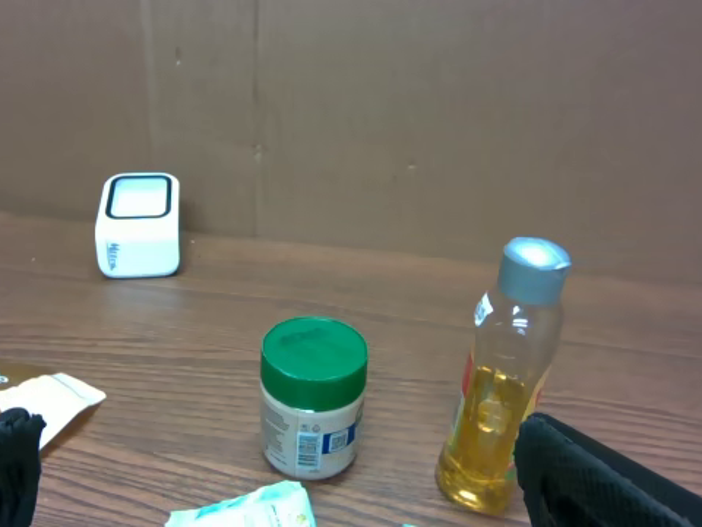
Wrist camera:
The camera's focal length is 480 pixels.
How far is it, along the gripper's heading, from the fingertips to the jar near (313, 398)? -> 14.0 centimeters
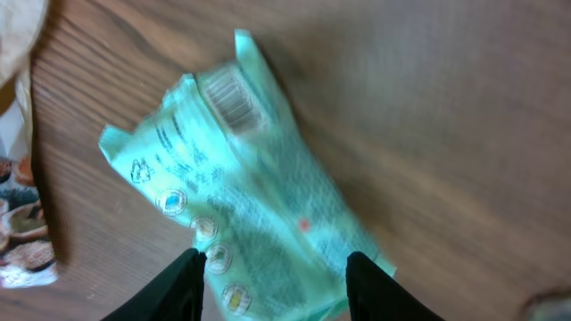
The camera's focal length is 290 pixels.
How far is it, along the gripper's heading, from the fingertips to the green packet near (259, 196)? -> 3.4 centimeters
